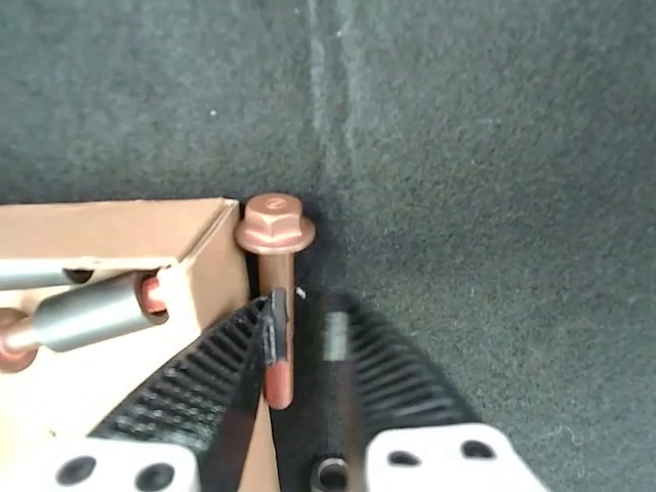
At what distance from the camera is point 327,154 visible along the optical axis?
5.49 inches

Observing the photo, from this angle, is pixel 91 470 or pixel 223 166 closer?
pixel 91 470

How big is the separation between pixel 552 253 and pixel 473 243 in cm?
2.5

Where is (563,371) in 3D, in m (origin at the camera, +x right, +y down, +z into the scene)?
(0.086, 0.047, 0.164)

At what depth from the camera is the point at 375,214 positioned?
146 mm

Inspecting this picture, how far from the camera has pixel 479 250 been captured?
0.485ft

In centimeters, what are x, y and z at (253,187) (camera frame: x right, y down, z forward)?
(-2.0, -1.6, 14.6)

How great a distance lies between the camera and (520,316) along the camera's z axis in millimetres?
156

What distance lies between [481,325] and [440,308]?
0.61 inches

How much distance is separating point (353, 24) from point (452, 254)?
75 mm

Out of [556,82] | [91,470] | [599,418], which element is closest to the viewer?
[91,470]

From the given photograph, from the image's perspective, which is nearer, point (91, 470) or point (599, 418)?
point (91, 470)

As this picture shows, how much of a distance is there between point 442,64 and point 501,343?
3.75 inches

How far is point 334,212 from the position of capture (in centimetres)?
14.7

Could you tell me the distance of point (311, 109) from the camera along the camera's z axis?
13.5 cm

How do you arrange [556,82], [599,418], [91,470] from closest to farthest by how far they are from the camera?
[91,470] < [556,82] < [599,418]

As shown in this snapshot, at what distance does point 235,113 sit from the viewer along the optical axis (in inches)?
5.40

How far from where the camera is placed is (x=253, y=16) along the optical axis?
0.417ft

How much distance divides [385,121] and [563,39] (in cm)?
5.0

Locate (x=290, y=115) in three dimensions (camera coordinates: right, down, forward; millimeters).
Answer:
(-8, -36, 136)

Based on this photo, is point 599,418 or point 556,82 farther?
point 599,418

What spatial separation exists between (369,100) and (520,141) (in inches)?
1.76

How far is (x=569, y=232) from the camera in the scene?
0.143 metres
